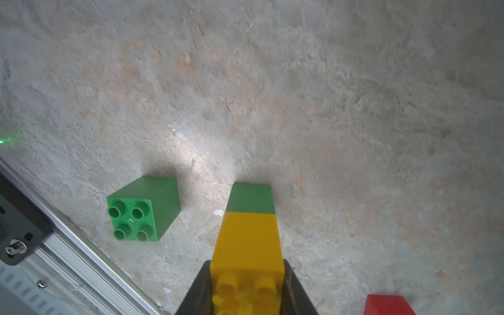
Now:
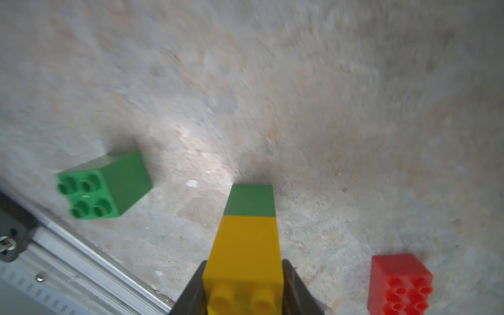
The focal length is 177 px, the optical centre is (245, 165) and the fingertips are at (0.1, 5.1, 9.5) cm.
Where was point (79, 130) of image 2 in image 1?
[122, 151]
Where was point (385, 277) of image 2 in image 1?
[377, 312]
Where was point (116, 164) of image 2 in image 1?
[159, 191]
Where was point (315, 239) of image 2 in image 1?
[320, 274]
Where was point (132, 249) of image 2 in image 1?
[145, 265]
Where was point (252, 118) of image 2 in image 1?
[284, 166]
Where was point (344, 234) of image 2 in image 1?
[346, 272]
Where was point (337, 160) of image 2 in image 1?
[349, 210]
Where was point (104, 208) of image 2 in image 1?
[147, 233]
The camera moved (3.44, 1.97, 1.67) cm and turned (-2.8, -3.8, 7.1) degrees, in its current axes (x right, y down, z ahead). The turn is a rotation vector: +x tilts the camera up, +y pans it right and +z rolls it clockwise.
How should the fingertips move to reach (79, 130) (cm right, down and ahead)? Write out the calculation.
In image 1: (122, 151)
Lens distortion: small
Corrected for the turn = (122, 151) rotated by (2.8, 3.8, -7.1) degrees = (137, 157)
Disparity in x = 137 − 79 = 58 px
Pixels from centre = 137 − 245 = -108 px
Depth = (focal length × move right − pixels from centre × move ahead) ÷ disparity = (177 × 3.44 − (-108) × 1.67) ÷ 58 = (608.88 − (-180.36)) ÷ 58 = 789.24 ÷ 58 = 13.6 cm
Right of the camera = (x − centre x) × depth ÷ focal length = (79 − 245) × 13.6 ÷ 177 = -12.8 cm
Down from the camera = (y − centre y) × depth ÷ focal length = (130 − 165) × 13.6 ÷ 177 = -2.7 cm
Offset = (right, down, depth) − fingertips = (-12.8, -2.7, 13.6) − (0.1, 5.1, 9.5) = (-12.9, -7.8, 4.1) cm
Would the fingertips close on that exact spot? no
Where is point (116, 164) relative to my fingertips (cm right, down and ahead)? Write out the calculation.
In image 1: (159, 191)
Lens distortion: small
Corrected for the turn = (159, 191) rotated by (2.8, 3.8, -7.1) degrees = (177, 191)
Disparity in x = 177 − 116 = 61 px
Pixels from centre = 177 − 245 = -68 px
Depth = (focal length × move right − pixels from centre × move ahead) ÷ disparity = (177 × 3.44 − (-68) × 1.67) ÷ 61 = (608.88 − (-113.56)) ÷ 61 = 722.44 ÷ 61 = 11.8 cm
Right of the camera = (x − centre x) × depth ÷ focal length = (116 − 245) × 11.8 ÷ 177 = -8.6 cm
Down from the camera = (y − centre y) × depth ÷ focal length = (164 − 165) × 11.8 ÷ 177 = -0.1 cm
Offset = (right, down, depth) − fingertips = (-8.6, -0.1, 11.8) − (0.1, 5.1, 9.5) = (-8.7, -5.2, 2.3) cm
Would the fingertips close on that exact spot? no
